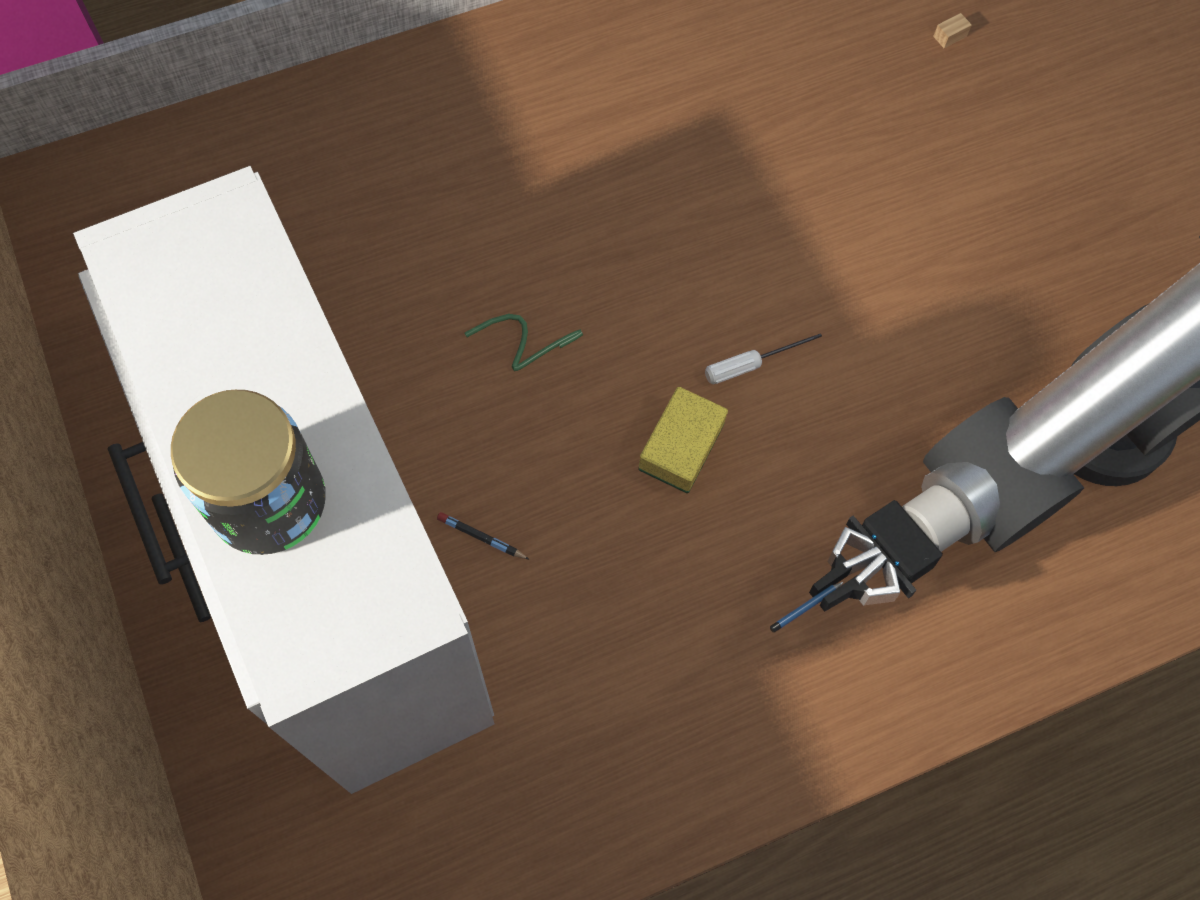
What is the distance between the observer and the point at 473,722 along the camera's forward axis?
121.5 centimetres

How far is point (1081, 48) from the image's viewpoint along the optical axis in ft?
5.299

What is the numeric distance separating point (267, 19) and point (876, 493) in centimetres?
89.6

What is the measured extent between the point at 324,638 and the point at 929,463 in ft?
2.181

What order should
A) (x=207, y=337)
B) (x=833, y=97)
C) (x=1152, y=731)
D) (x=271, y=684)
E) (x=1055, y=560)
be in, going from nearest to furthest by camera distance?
(x=271, y=684) < (x=207, y=337) < (x=1055, y=560) < (x=833, y=97) < (x=1152, y=731)

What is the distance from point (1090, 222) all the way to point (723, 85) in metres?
0.476

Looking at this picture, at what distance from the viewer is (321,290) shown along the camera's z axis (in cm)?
145.5

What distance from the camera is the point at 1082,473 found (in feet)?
4.512

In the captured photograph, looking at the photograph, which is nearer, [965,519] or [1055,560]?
[965,519]

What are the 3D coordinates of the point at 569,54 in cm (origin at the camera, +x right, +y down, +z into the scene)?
(-3.8, -49.9, 159.2)

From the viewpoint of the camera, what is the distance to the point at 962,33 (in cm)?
160.3

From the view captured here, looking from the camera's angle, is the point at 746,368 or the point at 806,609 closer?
the point at 806,609

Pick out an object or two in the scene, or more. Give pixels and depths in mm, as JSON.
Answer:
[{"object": "block", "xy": [952, 30], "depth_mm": 1594}]

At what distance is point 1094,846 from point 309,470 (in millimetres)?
1621

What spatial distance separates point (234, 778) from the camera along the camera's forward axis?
1245mm

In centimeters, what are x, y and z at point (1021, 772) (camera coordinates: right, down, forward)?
(68.7, 52.6, 205.8)

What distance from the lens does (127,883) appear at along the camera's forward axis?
3.274 ft

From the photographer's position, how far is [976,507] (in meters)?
1.227
